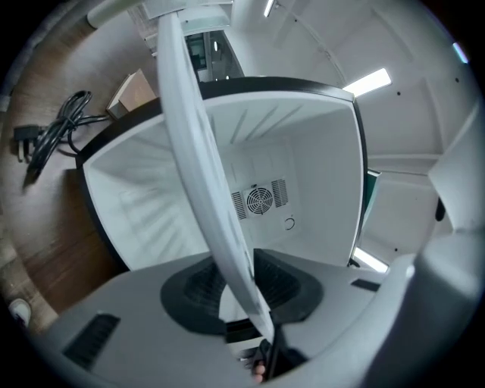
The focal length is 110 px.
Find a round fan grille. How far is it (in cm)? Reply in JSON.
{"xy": [259, 201], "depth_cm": 32.9}
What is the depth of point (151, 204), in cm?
20.5
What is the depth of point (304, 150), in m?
0.264
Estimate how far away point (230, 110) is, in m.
0.109
